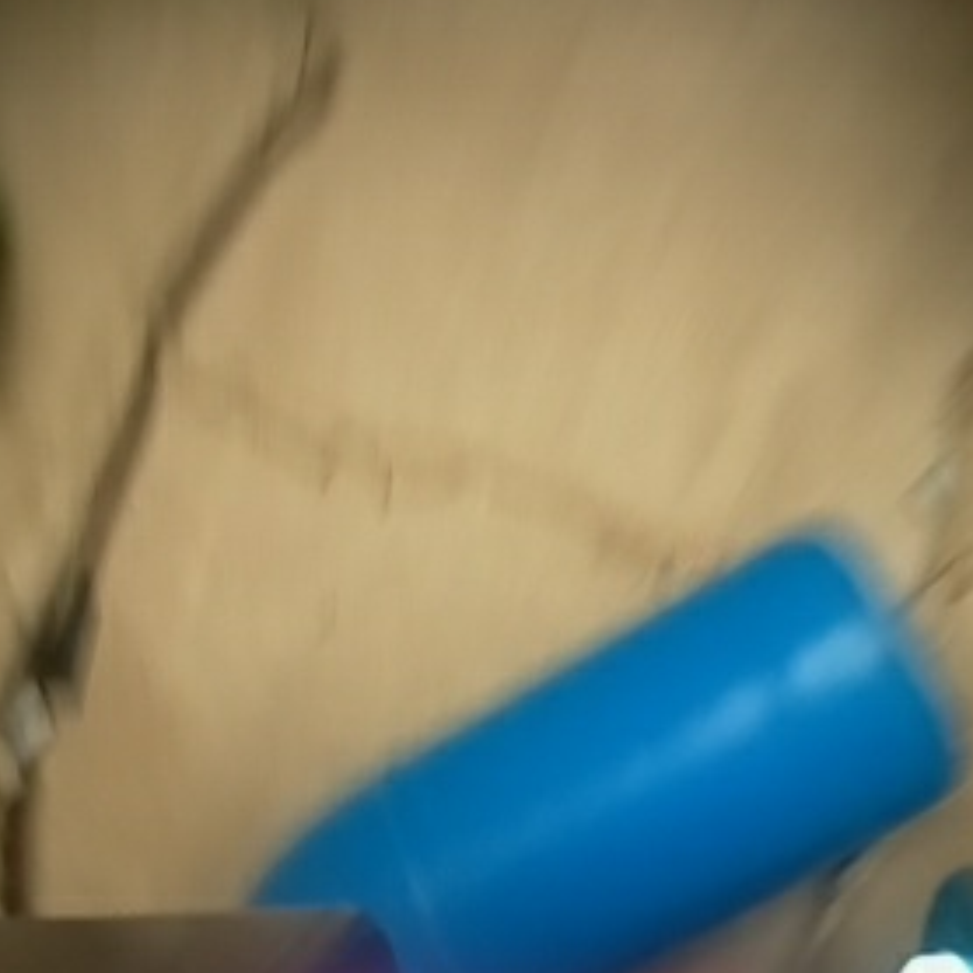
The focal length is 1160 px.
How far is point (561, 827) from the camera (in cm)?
11.6
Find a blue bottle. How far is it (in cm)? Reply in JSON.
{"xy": [624, 771], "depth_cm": 11.6}
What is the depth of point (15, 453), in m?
0.144
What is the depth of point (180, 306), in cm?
14.6
